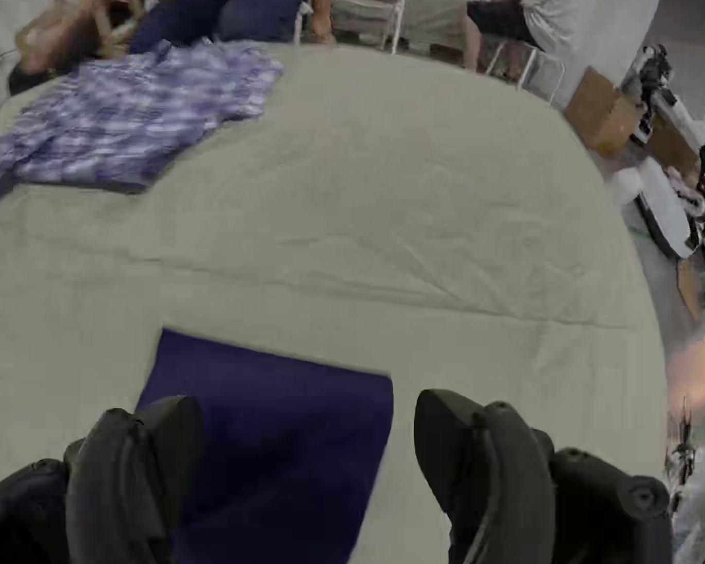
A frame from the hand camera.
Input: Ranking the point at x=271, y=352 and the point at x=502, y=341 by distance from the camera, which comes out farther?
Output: point at x=502, y=341
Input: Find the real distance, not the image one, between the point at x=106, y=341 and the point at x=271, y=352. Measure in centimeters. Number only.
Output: 12.8
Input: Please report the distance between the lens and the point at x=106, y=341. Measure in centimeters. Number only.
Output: 15.9
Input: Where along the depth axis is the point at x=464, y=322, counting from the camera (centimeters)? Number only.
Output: 21.0
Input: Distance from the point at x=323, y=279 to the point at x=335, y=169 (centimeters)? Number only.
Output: 11.6
